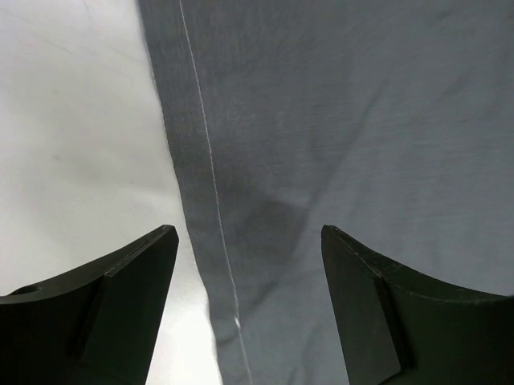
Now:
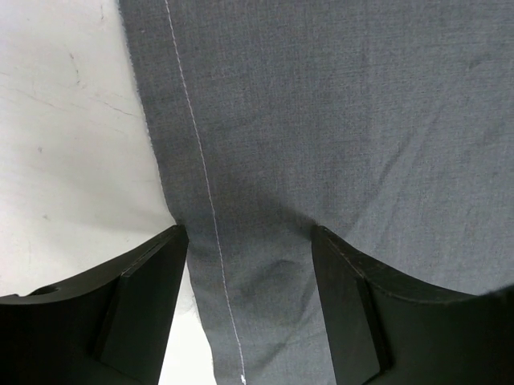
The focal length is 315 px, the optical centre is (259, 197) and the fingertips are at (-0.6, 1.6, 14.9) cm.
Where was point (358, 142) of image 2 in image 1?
[339, 86]
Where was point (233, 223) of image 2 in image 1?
[228, 165]
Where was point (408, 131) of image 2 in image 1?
[383, 78]
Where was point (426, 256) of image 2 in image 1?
[408, 201]
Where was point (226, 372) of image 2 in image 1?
[221, 315]
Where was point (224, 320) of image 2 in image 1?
[219, 261]
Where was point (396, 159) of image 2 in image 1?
[374, 103]
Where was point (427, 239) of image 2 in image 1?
[407, 183]
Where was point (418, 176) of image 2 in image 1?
[395, 121]
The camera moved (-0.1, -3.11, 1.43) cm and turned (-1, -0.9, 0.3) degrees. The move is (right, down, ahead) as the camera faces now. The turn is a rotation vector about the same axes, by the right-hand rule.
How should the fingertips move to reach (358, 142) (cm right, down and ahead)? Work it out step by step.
Same point in image 1: (339, 86)
Lens distortion: small
Without the rotation = (339, 86) rotated by (1, 0.9, -0.3) degrees = (344, 79)
Shift in y = 79 − 142 = -63 px
Pixels from centre = 79 − 197 = -118 px
Depth = (focal length × move down − pixels from centre × move ahead) ÷ shift = (315 × (-3.11) − (-118) × 1.43) ÷ (-63) = (-979.65 − (-168.74)) ÷ (-63) = -810.91 ÷ (-63) = 12.9 cm
Right of the camera = (x − centre x) × depth ÷ focal length = (358 − 259) × 12.9 ÷ 315 = 4.1 cm
Down from the camera = (y − centre y) × depth ÷ focal length = (142 − 197) × 12.9 ÷ 315 = -2.3 cm
Offset = (right, down, depth) − fingertips = (4.1, -2.3, 12.9) − (-0.6, 1.6, 14.9) = (4.7, -3.9, -2.0) cm
Between the fingers? no
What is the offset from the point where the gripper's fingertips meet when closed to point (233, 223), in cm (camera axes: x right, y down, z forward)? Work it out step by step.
Same point in image 1: (228, 165)
Lens distortion: small
Without the rotation = (228, 165) rotated by (1, 0.9, -0.3) degrees = (233, 160)
Shift in y = 160 − 223 = -63 px
Pixels from centre = 160 − 197 = -37 px
Depth = (focal length × move down − pixels from centre × move ahead) ÷ shift = (315 × (-3.11) − (-37) × 1.43) ÷ (-63) = (-979.65 − (-52.91)) ÷ (-63) = -926.74 ÷ (-63) = 14.7 cm
Right of the camera = (x − centre x) × depth ÷ focal length = (233 − 259) × 14.7 ÷ 315 = -1.2 cm
Down from the camera = (y − centre y) × depth ÷ focal length = (223 − 197) × 14.7 ÷ 315 = 1.2 cm
Offset = (right, down, depth) − fingertips = (-1.2, 1.2, 14.7) − (-0.6, 1.6, 14.9) = (-0.6, -0.4, -0.2) cm
Between the fingers? yes
